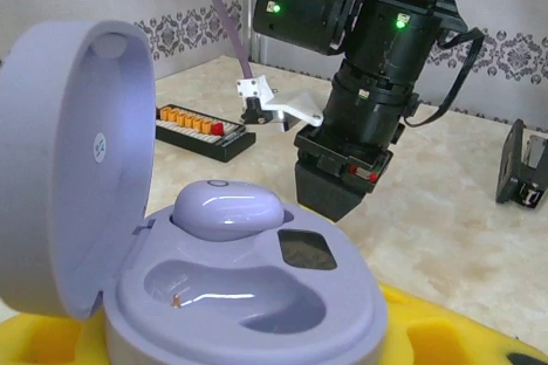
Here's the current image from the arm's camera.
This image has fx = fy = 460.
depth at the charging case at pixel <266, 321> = 64 mm
